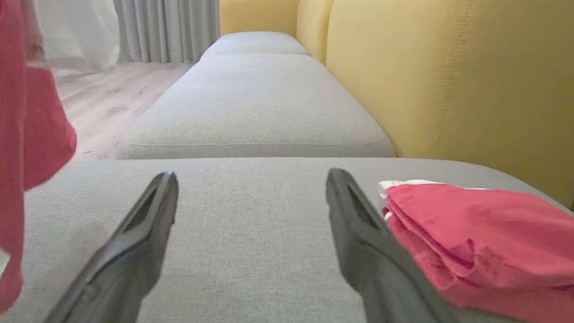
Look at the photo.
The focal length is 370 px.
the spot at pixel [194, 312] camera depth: 25.6 centimetres
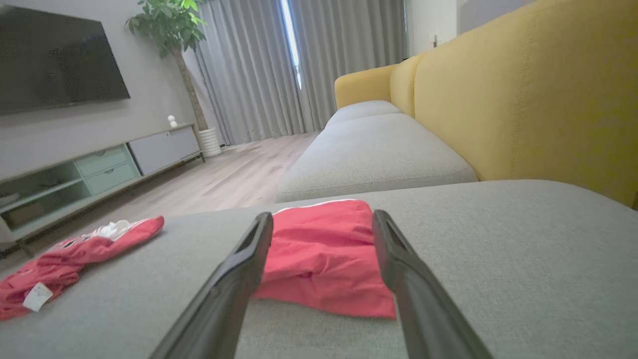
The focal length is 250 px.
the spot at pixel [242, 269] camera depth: 8.1 centimetres
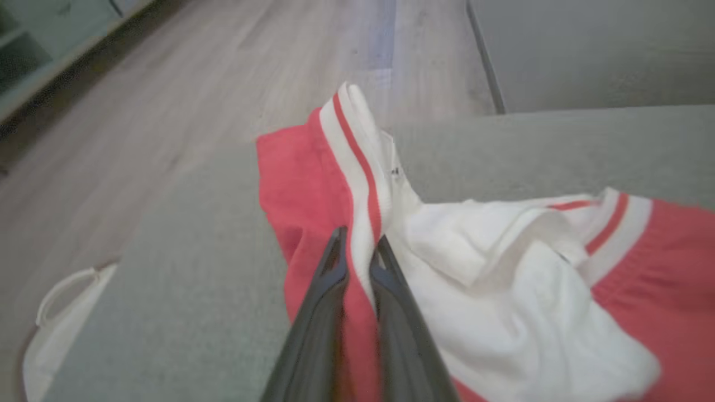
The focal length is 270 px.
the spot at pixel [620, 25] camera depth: 30.2 centimetres
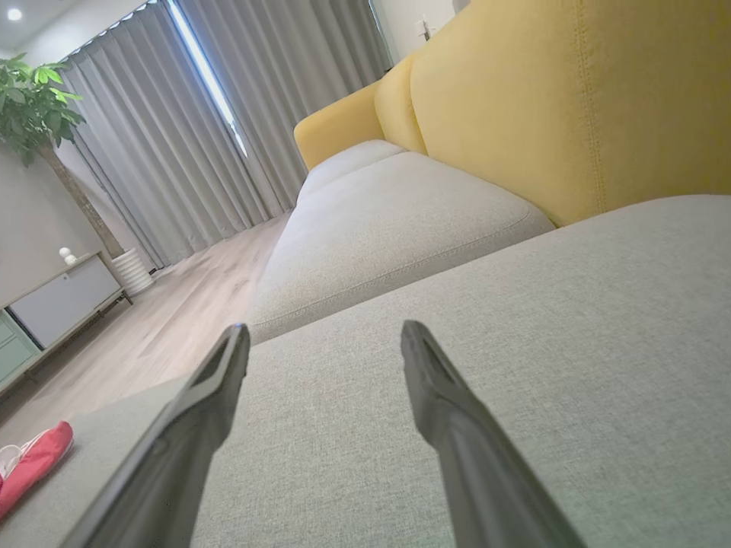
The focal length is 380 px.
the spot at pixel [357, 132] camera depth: 274.0 centimetres
